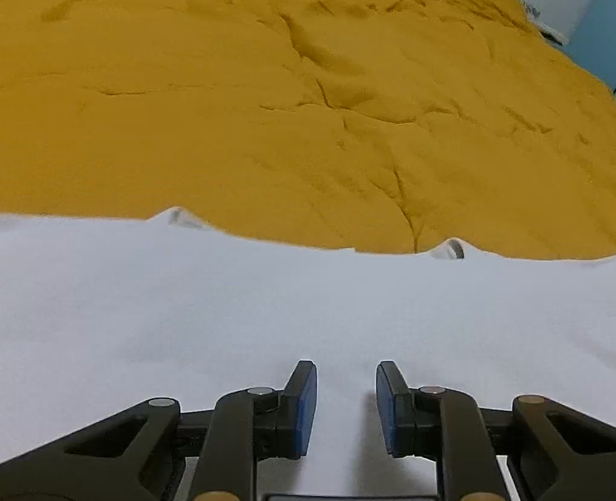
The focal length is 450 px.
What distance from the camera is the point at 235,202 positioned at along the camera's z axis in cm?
22.9

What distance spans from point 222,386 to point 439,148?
0.25 metres

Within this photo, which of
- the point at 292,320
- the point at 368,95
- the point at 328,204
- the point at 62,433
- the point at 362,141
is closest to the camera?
the point at 62,433

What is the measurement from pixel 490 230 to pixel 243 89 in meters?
0.20

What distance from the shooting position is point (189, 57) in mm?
333

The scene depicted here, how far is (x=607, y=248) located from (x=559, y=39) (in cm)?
151.6

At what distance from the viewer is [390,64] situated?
419 millimetres

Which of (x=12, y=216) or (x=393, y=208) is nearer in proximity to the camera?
(x=12, y=216)

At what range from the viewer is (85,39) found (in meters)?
0.32

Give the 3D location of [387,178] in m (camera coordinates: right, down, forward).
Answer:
(0.049, -0.045, 0.278)

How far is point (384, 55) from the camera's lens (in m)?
0.43

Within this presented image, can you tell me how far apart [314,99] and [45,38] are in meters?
0.24

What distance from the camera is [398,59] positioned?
1.433 feet

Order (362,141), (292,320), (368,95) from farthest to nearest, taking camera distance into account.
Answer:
(368,95), (362,141), (292,320)

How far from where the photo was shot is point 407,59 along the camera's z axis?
0.44 meters

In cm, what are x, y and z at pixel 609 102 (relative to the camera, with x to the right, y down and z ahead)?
(57.7, -29.5, 69.9)

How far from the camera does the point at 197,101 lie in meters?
0.29

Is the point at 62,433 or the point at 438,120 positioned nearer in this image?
the point at 62,433

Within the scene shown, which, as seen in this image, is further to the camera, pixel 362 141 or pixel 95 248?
pixel 362 141

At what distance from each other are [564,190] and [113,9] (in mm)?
461

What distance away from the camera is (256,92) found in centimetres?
31.7

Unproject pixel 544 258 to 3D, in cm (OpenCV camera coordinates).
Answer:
(15.1, 0.5, 26.2)

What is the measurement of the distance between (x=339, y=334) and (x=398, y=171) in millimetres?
150
